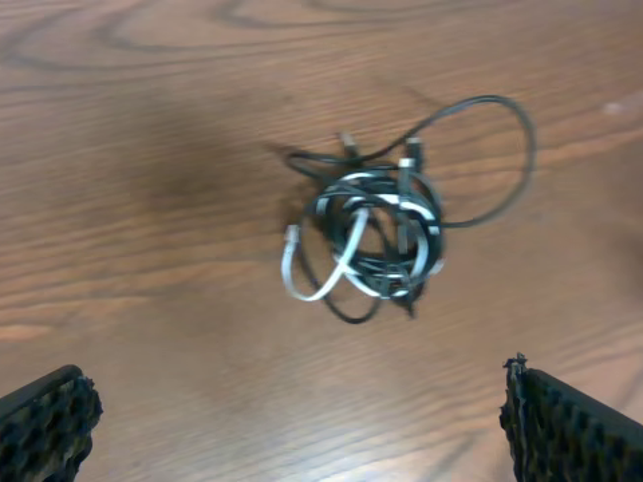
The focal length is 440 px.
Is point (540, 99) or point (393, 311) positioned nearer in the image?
point (393, 311)

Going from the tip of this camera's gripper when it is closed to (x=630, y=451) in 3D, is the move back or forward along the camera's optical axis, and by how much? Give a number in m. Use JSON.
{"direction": "back", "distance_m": 0.031}

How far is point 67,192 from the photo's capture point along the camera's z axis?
0.341m

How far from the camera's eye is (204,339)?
0.327 meters

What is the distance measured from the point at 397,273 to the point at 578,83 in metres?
0.299

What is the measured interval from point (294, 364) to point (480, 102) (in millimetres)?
306

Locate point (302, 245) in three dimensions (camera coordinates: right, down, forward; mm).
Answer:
(-16, 4, 360)

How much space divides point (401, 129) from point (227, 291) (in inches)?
8.54

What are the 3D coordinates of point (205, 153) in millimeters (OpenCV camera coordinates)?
(-100, -75, 370)

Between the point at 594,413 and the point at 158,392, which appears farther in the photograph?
the point at 158,392

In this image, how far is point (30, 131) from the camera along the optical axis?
0.350m

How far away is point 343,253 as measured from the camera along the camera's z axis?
339mm

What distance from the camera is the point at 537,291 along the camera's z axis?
0.382 meters

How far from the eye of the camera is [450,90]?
0.429 metres

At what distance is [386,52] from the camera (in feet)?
1.410

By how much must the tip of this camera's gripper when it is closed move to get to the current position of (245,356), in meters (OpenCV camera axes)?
(-0.053, 0.054, 0.233)

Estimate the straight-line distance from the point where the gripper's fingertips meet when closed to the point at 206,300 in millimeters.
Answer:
254

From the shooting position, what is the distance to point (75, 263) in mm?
327

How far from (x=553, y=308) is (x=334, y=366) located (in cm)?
19.9

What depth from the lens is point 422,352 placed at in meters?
0.351

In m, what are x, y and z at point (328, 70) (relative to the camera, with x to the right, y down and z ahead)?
(0.007, -0.162, 0.414)

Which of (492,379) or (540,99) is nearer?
(492,379)

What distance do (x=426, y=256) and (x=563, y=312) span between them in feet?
0.441

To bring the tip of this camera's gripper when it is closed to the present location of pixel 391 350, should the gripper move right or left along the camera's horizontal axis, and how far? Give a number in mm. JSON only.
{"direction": "right", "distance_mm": 60}

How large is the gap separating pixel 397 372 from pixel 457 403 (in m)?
0.053

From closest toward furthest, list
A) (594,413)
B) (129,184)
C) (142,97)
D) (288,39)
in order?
(594,413), (129,184), (142,97), (288,39)

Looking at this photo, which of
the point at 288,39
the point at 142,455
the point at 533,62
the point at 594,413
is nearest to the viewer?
the point at 594,413
